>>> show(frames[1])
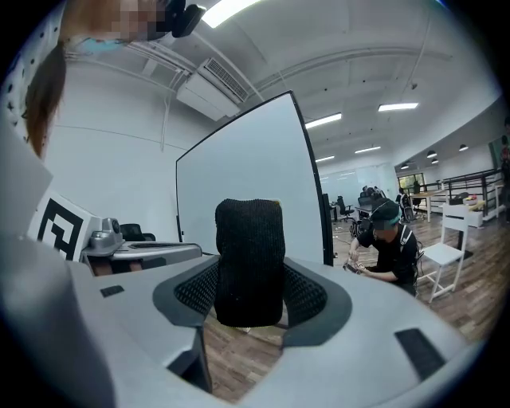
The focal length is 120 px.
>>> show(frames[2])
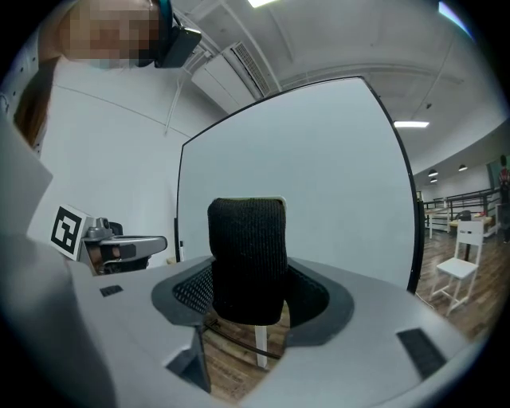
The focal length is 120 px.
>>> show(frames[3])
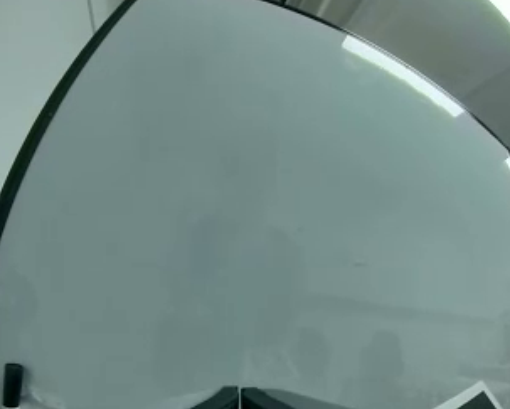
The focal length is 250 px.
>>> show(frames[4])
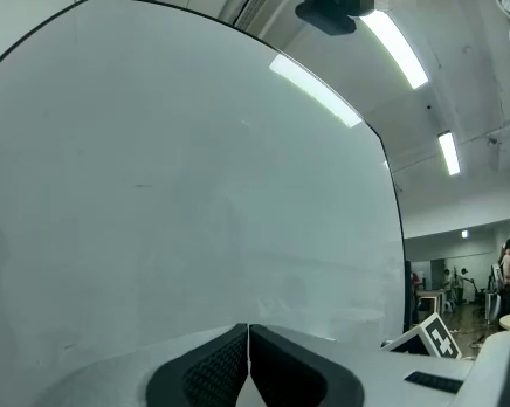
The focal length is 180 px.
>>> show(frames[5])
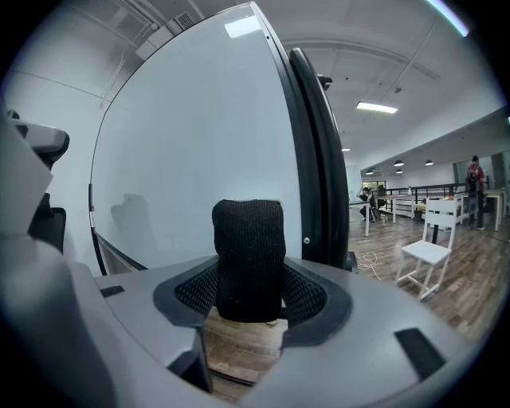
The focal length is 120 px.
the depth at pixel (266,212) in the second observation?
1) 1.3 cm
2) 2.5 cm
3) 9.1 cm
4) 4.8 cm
3
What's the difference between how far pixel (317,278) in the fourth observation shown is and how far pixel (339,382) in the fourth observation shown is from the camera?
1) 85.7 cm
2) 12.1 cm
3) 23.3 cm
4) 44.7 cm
3
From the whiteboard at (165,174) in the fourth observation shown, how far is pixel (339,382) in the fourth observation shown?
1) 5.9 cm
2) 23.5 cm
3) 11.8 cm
2
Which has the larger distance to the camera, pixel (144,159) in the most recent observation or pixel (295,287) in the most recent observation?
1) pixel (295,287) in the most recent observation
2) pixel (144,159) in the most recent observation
2
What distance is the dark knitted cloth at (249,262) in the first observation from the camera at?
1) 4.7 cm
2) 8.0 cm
2
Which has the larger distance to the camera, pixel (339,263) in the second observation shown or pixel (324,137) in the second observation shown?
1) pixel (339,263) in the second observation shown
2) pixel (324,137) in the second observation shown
2
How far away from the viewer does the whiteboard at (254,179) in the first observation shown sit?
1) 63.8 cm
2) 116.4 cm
1
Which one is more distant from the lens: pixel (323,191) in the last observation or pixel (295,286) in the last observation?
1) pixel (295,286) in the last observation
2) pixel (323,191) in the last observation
2
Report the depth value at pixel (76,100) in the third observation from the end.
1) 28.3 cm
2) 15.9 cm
1
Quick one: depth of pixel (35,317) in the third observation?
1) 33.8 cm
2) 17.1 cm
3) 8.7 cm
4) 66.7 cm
2
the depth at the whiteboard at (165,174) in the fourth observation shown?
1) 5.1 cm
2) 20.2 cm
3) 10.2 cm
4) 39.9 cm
2
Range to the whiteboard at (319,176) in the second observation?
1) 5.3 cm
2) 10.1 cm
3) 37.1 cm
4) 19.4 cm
3
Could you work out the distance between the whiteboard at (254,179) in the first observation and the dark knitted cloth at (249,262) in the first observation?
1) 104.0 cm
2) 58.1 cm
2
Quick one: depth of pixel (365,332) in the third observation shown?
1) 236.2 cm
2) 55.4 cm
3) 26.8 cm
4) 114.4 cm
3
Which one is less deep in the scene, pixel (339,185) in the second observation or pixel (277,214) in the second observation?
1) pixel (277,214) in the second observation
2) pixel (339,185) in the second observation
1
